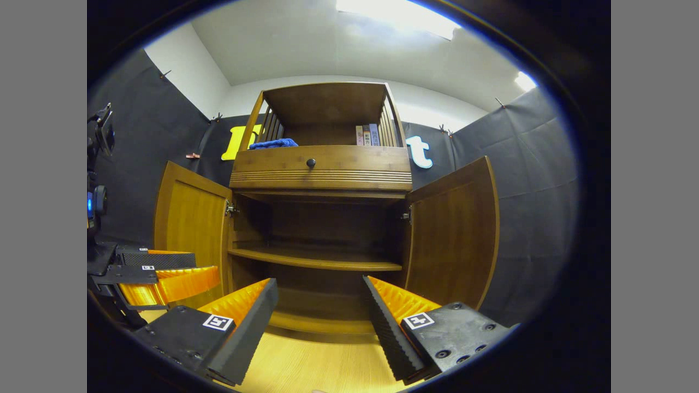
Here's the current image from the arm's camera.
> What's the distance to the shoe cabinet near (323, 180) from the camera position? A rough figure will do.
About 0.47 m.
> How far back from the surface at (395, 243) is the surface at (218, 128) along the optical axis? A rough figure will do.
About 0.38 m.
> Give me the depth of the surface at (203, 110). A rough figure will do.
About 1.12 m.
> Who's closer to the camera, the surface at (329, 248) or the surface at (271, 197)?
The surface at (271, 197).
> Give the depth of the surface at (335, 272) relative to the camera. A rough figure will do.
About 0.73 m.
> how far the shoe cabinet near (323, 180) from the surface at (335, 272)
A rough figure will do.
About 0.51 m.
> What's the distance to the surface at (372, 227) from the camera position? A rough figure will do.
About 0.74 m.
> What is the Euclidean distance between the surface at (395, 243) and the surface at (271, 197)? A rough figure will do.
About 0.44 m.
